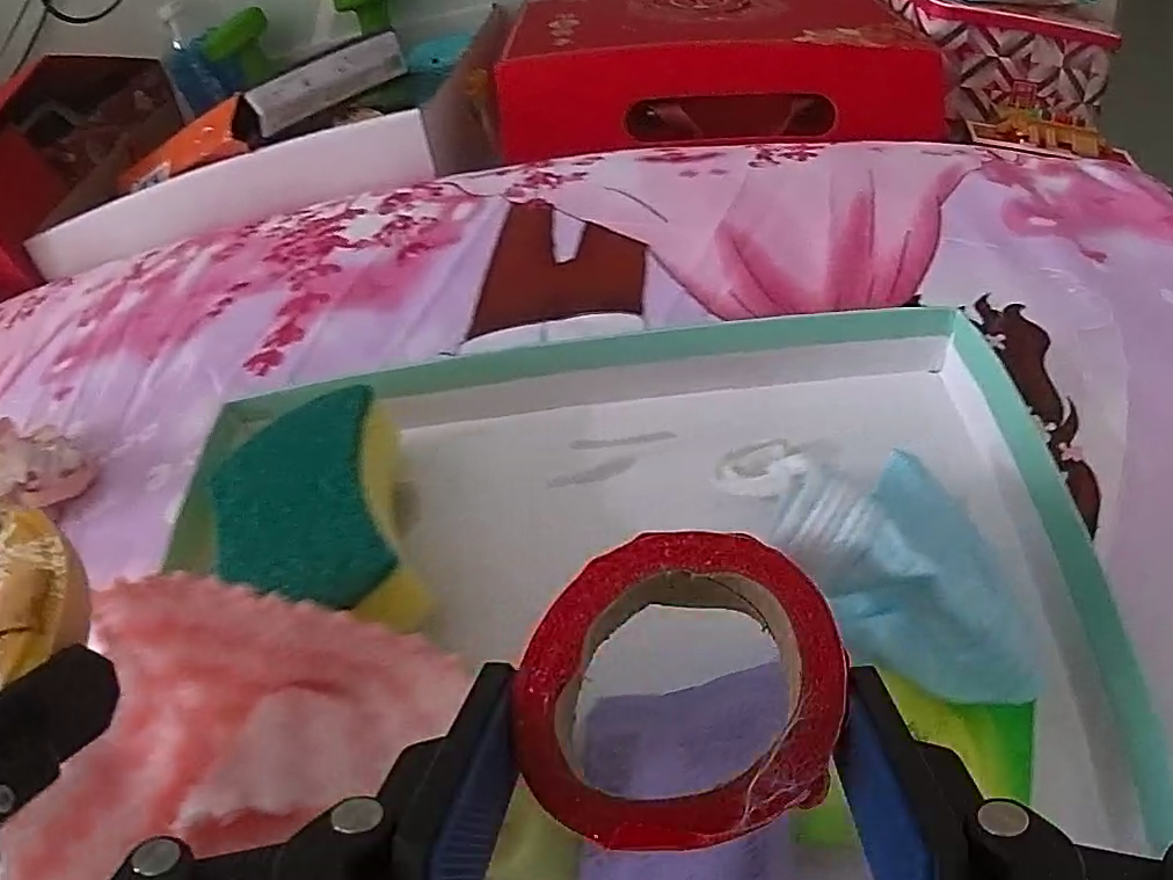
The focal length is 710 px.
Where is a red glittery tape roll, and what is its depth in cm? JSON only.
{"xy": [726, 572], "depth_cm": 12.0}
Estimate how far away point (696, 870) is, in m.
0.14
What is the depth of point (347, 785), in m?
0.13
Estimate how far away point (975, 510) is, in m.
0.22
